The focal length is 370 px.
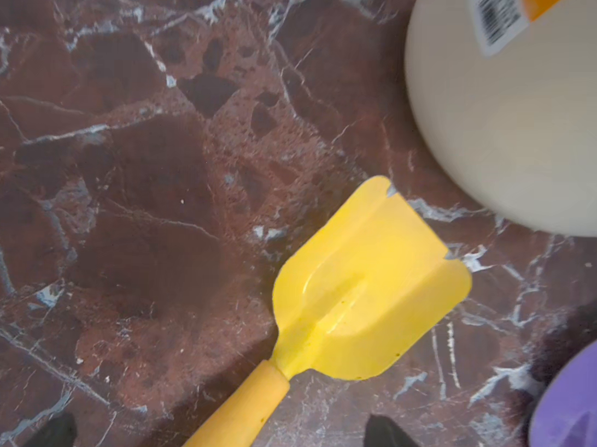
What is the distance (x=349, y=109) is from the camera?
0.722 feet

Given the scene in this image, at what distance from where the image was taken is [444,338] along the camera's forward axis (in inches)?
8.67

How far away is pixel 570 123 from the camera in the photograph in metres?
0.152

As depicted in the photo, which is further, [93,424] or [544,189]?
[544,189]

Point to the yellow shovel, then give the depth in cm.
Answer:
(366, 293), 20.0 cm

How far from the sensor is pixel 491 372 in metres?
0.226

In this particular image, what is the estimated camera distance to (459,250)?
231 millimetres

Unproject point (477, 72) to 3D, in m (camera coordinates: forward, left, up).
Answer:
(0.169, -0.069, 0.057)

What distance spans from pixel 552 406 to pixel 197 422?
0.609 ft

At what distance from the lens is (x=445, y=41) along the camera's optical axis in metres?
0.180

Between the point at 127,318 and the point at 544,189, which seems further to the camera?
the point at 544,189

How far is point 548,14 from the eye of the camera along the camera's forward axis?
13.7 centimetres

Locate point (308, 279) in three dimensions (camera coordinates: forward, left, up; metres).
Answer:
(0.187, -0.003, -0.026)

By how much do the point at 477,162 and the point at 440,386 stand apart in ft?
0.360

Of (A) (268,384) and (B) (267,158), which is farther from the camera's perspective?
(B) (267,158)

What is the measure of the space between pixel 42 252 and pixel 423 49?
0.206 meters

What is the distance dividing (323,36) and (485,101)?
0.311 feet

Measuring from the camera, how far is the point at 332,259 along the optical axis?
0.189 meters
